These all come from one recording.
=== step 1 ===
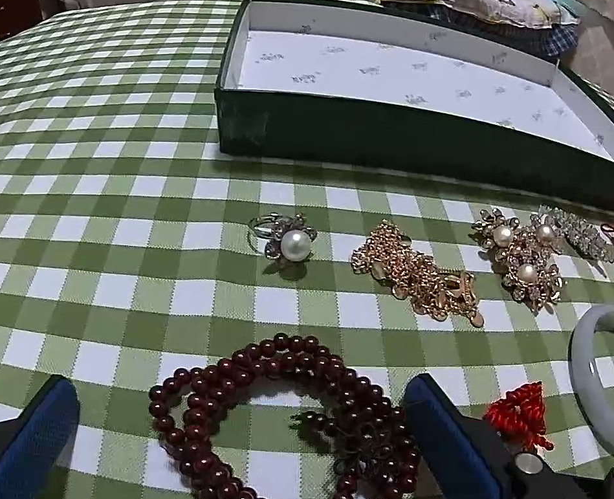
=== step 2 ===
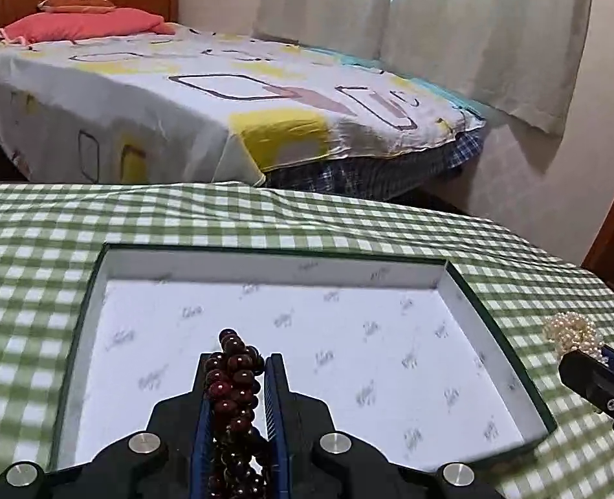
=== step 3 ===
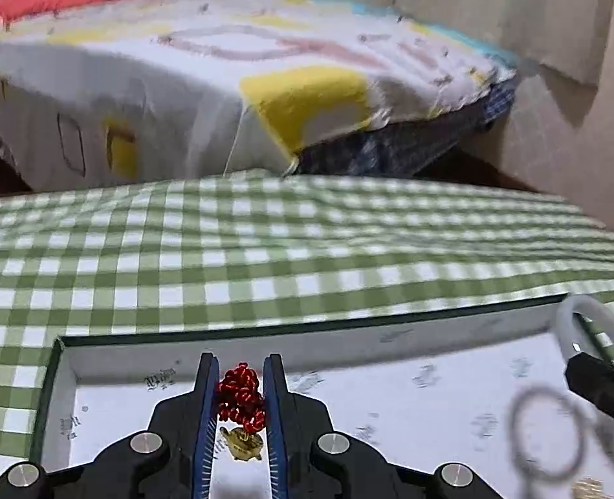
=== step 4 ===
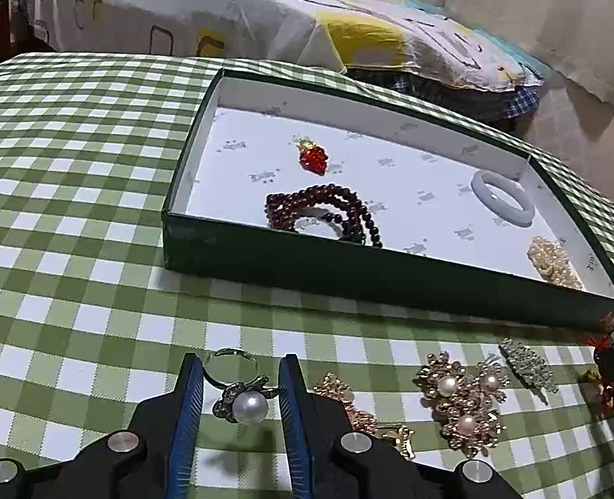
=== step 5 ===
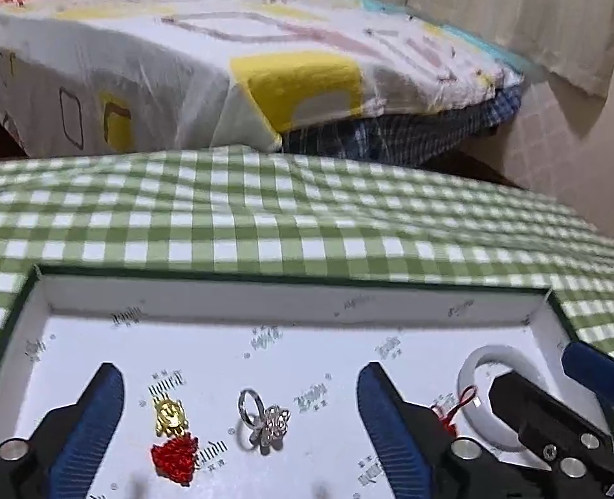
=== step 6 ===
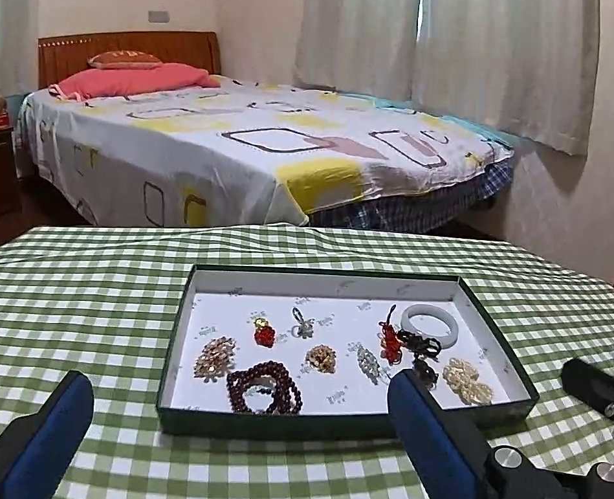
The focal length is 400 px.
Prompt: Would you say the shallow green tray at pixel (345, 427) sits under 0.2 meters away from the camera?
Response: no

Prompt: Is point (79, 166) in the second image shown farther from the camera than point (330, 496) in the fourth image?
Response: yes

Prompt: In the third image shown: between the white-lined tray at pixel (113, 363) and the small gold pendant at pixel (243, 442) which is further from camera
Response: the white-lined tray

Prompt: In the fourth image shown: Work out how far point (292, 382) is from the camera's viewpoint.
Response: 0.103 meters

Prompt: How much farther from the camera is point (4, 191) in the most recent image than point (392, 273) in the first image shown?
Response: 1.496 meters

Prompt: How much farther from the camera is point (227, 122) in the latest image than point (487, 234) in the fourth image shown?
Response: 0.765 meters

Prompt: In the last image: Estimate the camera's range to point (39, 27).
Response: 1.720 meters

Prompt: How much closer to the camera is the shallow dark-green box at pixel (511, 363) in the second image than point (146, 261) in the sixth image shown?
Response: 0.191 meters

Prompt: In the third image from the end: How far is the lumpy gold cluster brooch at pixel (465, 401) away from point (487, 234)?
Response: 0.165 meters

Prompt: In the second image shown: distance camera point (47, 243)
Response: 0.323 meters

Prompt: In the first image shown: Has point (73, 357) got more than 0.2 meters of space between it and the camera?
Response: no

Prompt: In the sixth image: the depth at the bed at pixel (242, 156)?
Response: 0.733 meters

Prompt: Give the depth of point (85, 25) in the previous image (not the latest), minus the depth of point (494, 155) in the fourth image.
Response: 0.122 meters

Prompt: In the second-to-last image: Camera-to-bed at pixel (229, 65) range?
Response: 0.379 meters

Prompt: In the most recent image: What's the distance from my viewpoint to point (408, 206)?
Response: 1.030 meters

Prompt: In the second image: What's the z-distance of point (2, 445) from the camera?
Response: 0.162 meters

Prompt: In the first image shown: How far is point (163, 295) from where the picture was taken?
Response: 0.130 meters

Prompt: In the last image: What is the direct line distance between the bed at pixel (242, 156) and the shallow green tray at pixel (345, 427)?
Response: 0.569 meters

